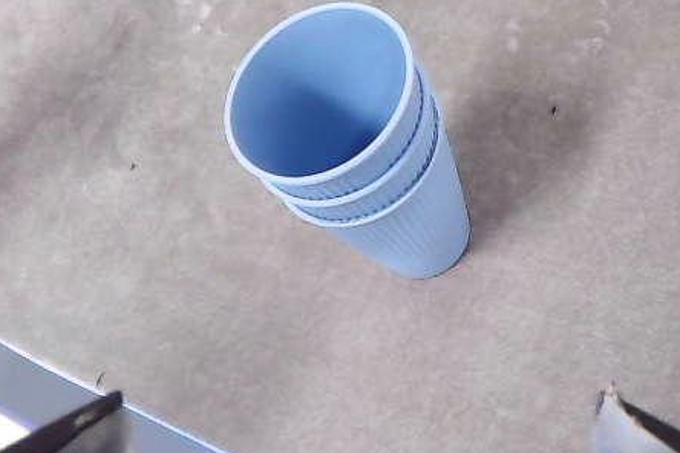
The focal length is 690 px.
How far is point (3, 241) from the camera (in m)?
0.535
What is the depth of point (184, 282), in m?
0.457
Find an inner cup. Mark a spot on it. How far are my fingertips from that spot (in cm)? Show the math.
Where the fingertips would meet: at (362, 409), depth ≈ 13.4 cm
Inner cup: at (317, 91), depth ≈ 31.5 cm
Forward = object depth − fingertip depth = 31.5 − 13.4 = 18.1 cm
Right of the fingertips ≈ -2.1 cm
Down from the fingertips ≈ -11.1 cm
Total distance = √(forward² + right² + down²) = √(18.1² + (-2.1)² + (-11.1)²) = 21.3 cm
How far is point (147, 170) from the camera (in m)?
0.505
